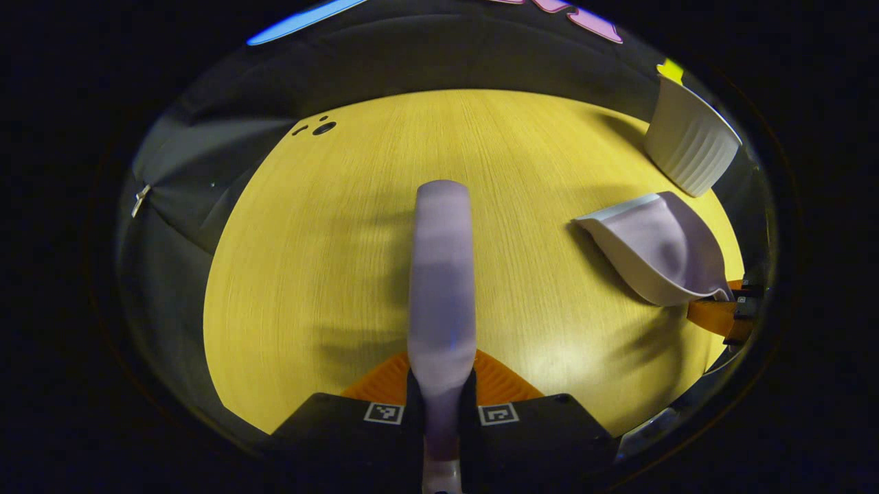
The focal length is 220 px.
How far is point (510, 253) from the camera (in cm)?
20.9
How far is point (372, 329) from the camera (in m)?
0.18
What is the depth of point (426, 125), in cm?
30.9
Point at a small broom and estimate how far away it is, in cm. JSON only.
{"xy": [441, 274], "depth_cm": 11.8}
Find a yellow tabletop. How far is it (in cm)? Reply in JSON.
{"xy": [323, 260], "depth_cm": 21.9}
